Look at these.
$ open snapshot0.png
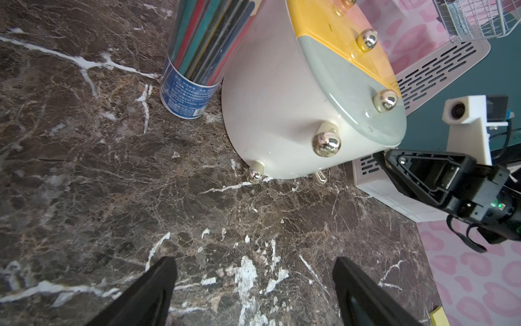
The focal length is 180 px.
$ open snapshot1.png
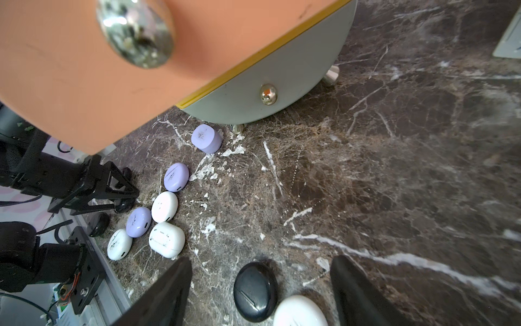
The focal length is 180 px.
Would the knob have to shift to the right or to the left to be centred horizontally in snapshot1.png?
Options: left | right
right
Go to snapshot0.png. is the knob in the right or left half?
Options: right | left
right
